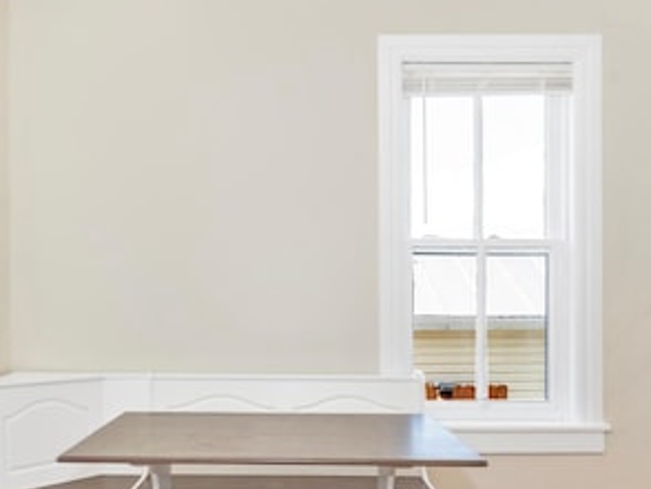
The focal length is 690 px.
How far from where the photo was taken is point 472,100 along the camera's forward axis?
343 cm

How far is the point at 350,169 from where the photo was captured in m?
3.22

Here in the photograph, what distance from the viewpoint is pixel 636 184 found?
332cm

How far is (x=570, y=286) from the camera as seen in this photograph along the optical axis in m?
3.34

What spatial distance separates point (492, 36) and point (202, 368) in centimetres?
199

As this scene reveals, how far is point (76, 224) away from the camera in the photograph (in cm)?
310

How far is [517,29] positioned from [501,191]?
72 centimetres

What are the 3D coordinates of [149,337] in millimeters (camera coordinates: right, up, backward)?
(-806, -429, -3072)

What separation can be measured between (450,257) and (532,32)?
42.1 inches

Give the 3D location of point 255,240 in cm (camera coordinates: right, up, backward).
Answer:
(-32, 1, -316)

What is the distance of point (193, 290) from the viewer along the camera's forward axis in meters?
3.11

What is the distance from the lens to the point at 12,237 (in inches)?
120

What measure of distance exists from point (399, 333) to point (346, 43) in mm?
1331

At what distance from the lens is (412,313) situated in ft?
10.8

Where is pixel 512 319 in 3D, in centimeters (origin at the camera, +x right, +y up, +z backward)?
(88, -38, -339)

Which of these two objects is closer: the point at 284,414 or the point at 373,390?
the point at 284,414

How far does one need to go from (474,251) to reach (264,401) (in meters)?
1.23

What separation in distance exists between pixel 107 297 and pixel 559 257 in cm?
212

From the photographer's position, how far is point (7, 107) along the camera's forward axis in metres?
3.11

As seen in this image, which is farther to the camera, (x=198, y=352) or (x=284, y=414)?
(x=198, y=352)
